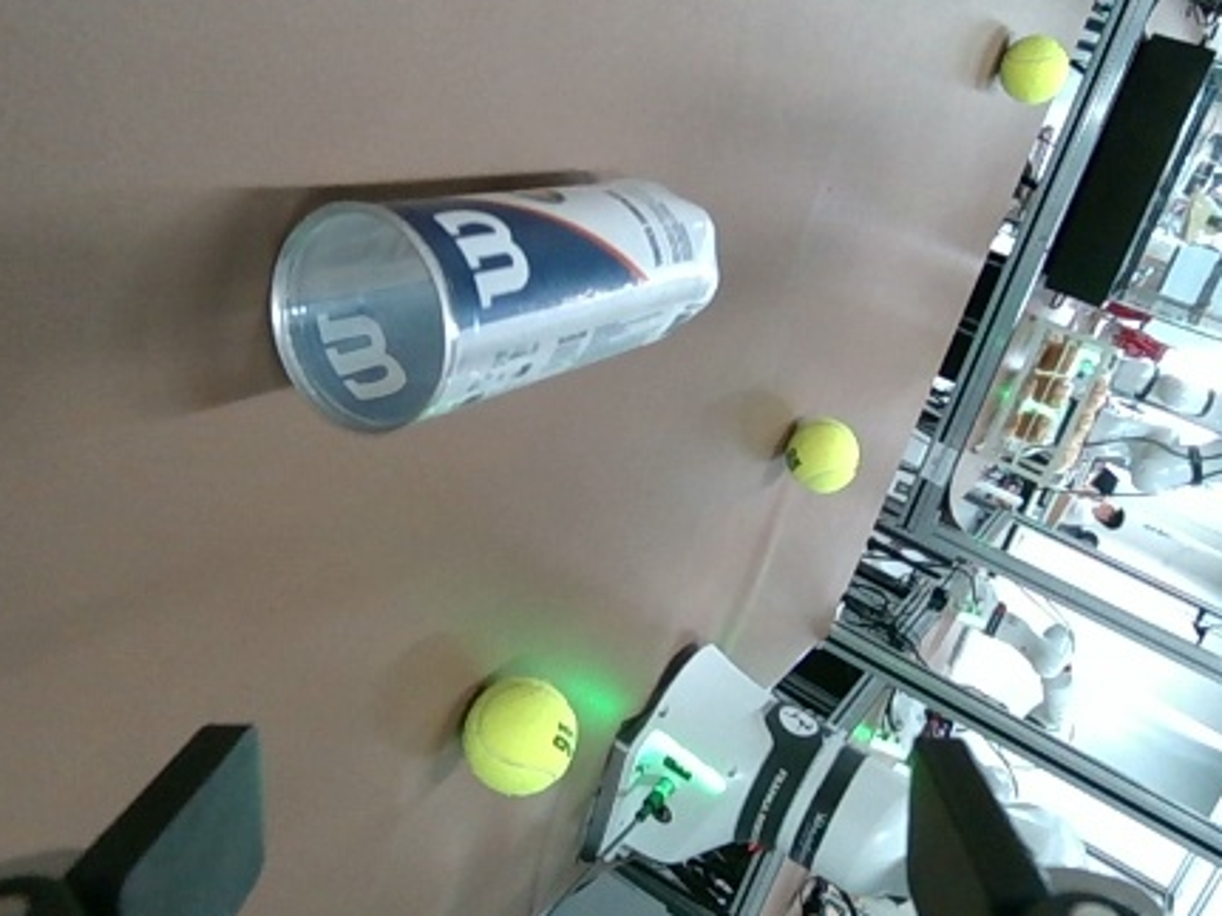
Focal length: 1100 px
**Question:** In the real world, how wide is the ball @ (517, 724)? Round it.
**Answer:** Around 7 cm across.

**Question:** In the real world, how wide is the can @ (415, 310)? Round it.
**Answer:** Around 7 cm across.

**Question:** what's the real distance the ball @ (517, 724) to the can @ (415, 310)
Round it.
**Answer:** About 34 cm.

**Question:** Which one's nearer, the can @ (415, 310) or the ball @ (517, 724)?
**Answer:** Pretty sure it's the can.

